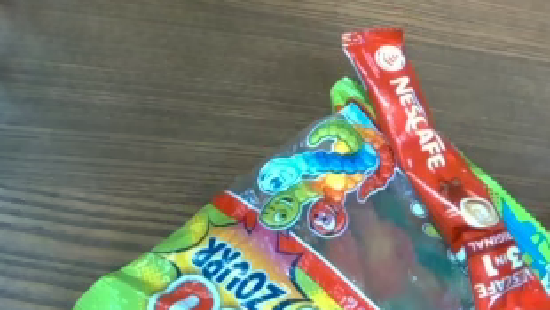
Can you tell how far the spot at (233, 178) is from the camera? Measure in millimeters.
270 mm
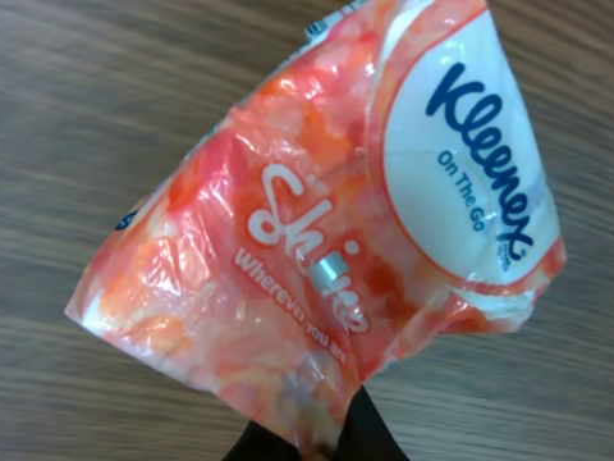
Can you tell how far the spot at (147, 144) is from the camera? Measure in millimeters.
90 mm
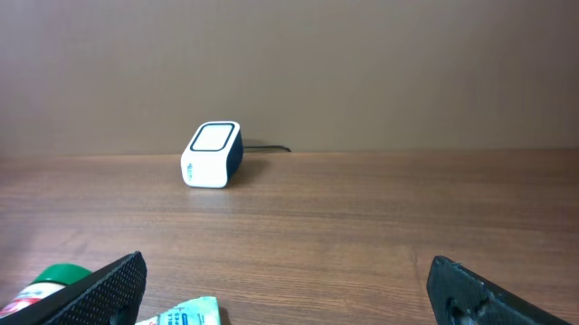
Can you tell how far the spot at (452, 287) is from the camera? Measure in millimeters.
81 mm
